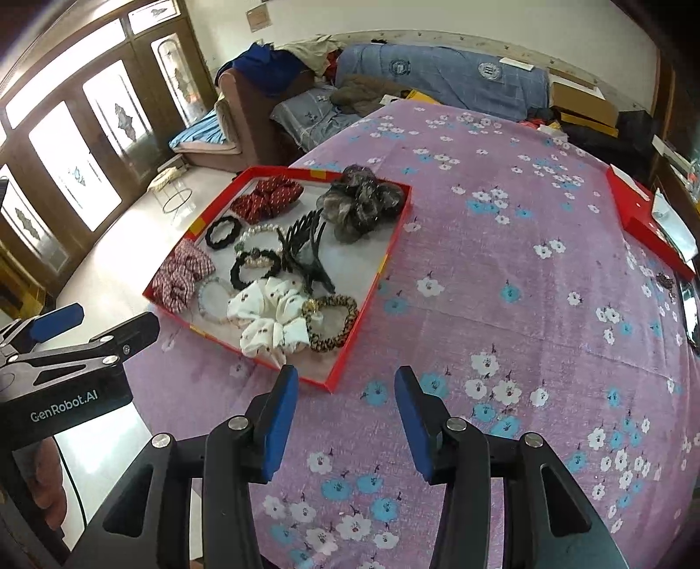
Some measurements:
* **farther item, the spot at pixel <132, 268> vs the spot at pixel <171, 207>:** the spot at pixel <171, 207>
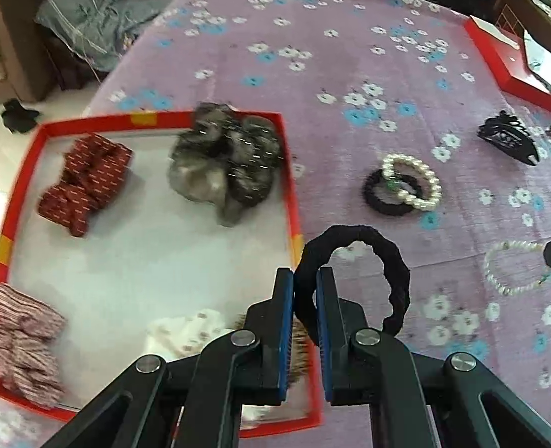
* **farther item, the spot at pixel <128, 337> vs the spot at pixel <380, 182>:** the spot at pixel <380, 182>
